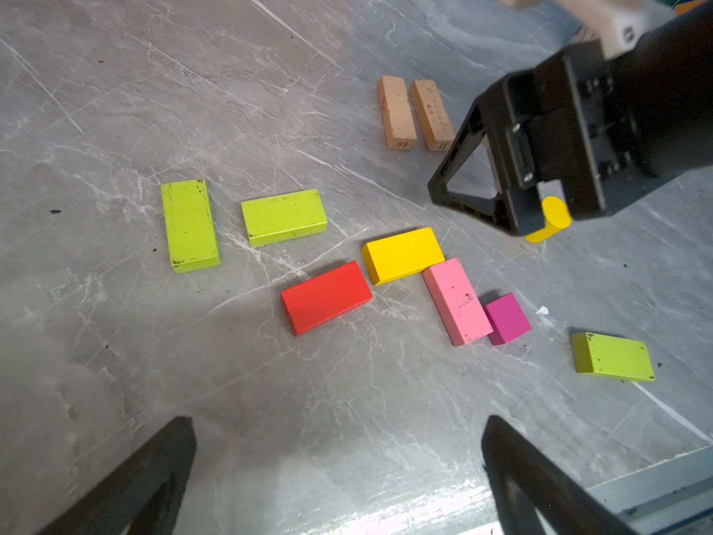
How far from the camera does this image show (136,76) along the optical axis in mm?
245

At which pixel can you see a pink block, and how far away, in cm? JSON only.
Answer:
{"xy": [457, 301], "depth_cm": 23.9}

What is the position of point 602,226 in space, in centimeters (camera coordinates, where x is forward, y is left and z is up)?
(33.2, -25.8, 4.1)

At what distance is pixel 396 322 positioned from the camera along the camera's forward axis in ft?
0.774

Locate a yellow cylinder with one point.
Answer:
(553,222)

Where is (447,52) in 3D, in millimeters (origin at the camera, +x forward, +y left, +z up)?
(367, -109, 244)

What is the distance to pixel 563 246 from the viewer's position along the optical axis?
1.011 ft

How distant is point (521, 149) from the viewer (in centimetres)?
14.1

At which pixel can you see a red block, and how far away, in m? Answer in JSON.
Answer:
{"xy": [326, 296], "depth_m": 0.212}

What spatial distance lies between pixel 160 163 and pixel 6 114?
112 mm

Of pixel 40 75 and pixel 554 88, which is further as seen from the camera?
pixel 40 75

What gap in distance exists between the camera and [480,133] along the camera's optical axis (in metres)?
0.154

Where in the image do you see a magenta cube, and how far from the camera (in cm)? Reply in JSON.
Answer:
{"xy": [507, 319], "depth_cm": 24.5}

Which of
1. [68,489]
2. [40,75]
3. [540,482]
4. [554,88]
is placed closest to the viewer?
[540,482]

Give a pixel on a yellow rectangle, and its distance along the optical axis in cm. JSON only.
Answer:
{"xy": [403, 255], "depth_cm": 24.1}

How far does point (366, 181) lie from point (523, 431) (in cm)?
22.3

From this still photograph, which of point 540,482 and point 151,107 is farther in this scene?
point 151,107

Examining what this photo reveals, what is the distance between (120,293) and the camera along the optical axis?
190mm

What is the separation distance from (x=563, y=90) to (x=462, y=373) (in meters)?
0.181

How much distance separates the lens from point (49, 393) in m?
0.163

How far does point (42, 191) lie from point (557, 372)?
0.410 m

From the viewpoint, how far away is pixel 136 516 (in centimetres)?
7.1
